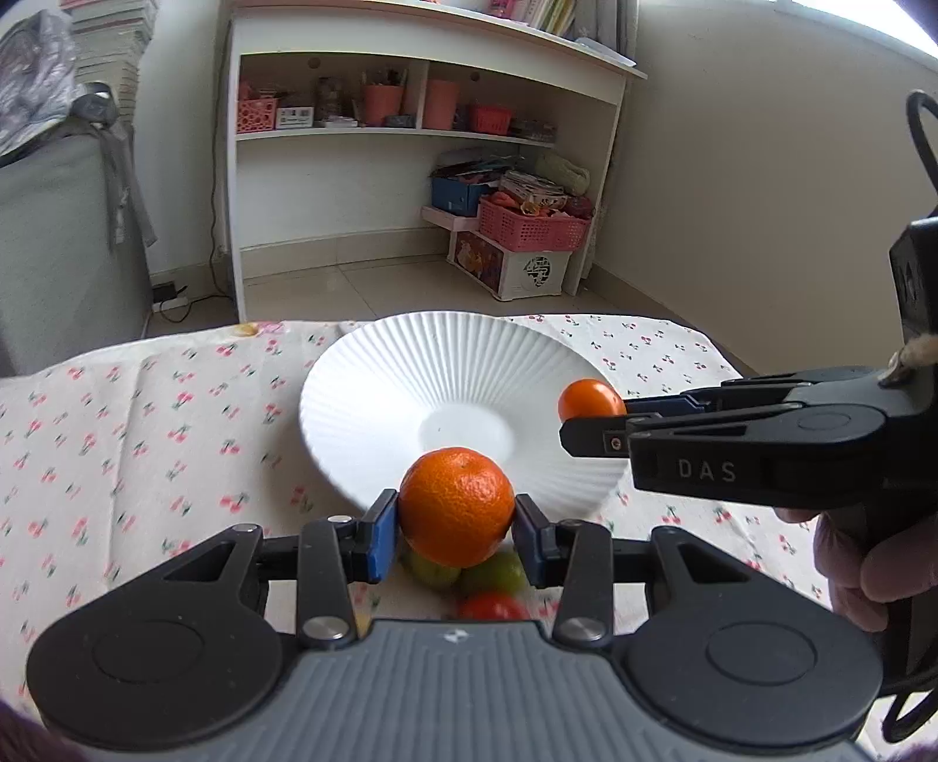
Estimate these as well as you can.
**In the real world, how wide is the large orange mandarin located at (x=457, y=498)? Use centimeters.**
3.6 cm

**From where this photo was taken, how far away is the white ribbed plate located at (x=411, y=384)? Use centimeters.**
31.4 cm

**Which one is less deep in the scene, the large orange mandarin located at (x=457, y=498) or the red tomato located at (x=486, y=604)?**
the large orange mandarin

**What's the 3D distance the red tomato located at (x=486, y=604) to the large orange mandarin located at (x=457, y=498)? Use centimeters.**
8.5 cm

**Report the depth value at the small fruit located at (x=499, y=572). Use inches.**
8.0 in

